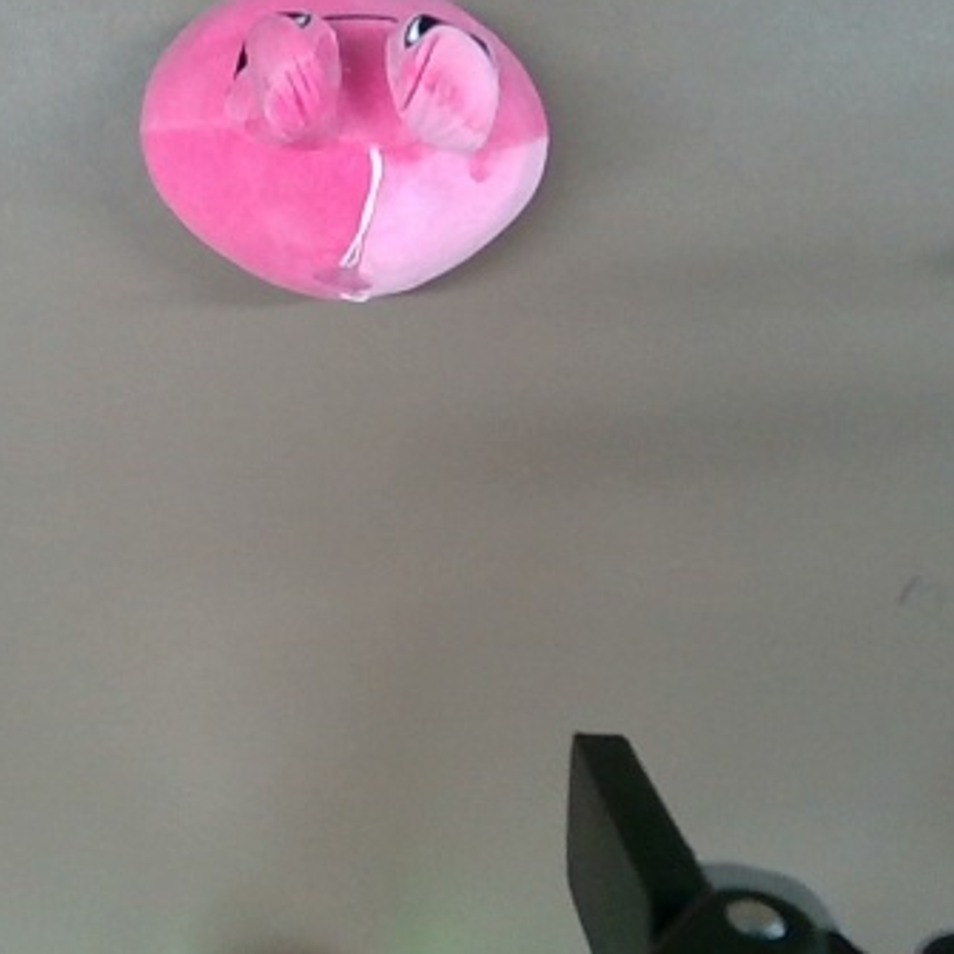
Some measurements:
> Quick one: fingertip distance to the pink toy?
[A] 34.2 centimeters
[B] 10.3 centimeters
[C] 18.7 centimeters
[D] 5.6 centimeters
A
